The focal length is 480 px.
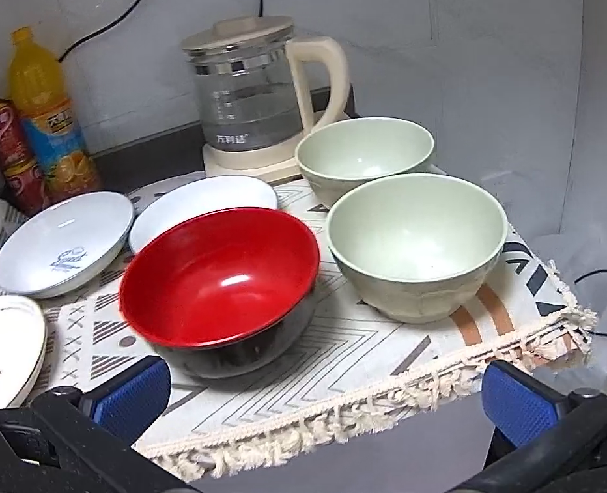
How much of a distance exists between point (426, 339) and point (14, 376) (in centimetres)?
39.1

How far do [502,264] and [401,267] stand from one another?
0.318ft

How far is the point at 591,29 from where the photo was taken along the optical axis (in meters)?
0.81

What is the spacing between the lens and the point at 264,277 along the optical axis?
435 mm

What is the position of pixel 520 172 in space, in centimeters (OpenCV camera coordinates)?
(48.9, -16.7, 100.9)

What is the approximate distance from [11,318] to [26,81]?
1.029ft

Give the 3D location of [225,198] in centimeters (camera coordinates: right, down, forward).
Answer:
(-9.5, -5.7, 58.0)

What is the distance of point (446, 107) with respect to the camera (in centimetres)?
86.0

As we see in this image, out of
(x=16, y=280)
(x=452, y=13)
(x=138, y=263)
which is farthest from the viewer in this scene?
(x=452, y=13)

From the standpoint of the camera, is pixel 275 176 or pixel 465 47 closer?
pixel 275 176

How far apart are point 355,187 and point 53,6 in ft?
1.70

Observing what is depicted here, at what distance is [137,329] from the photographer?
331 mm

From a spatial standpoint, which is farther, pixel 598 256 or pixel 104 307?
pixel 598 256

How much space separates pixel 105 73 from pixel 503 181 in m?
0.83

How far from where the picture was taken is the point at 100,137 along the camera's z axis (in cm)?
70.7

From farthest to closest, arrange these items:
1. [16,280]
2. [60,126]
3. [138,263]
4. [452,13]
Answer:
1. [452,13]
2. [60,126]
3. [16,280]
4. [138,263]

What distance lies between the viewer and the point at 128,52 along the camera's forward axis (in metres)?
0.65

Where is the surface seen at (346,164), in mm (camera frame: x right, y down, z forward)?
(52, -98, 574)

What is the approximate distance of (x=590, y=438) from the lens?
0.225 feet

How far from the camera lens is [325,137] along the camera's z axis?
0.56 metres

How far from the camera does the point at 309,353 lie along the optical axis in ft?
1.27

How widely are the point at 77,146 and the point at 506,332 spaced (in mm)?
591

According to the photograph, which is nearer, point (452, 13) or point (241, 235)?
point (241, 235)
